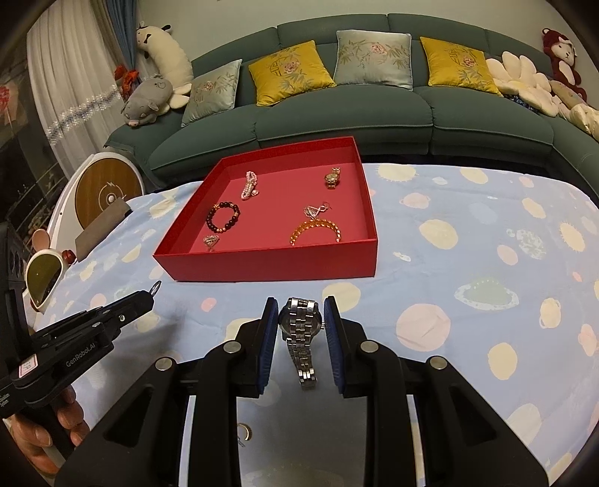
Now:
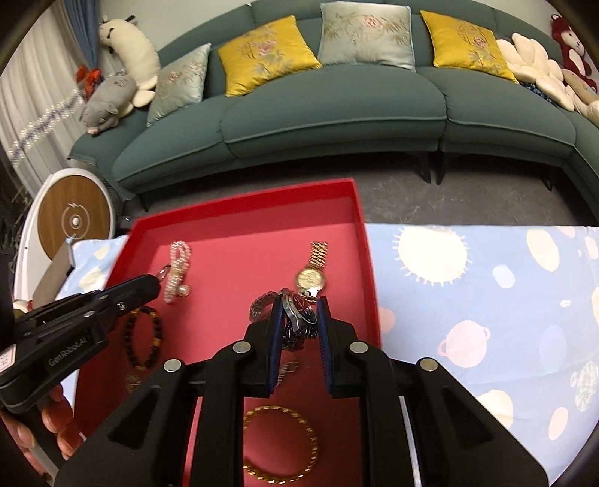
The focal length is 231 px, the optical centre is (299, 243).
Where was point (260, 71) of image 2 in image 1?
[285, 87]
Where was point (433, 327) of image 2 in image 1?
[395, 196]
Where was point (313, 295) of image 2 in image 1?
[332, 182]
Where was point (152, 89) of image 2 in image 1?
[187, 94]
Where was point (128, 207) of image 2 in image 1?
hidden
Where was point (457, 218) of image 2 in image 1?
hidden
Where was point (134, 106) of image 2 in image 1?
[170, 107]
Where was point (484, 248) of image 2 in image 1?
[427, 172]
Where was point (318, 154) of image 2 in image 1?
hidden
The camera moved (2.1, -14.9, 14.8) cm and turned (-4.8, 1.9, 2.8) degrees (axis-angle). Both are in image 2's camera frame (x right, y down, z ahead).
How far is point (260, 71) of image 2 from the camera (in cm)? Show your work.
Match in image 1: (285, 87)
Lens distortion: too large to triangulate
Depth by eye ≈ 75.2 cm
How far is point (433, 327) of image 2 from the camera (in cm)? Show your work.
Match in image 1: (395, 196)
Lens distortion: too large to triangulate
Depth by eye ≈ 13.2 cm
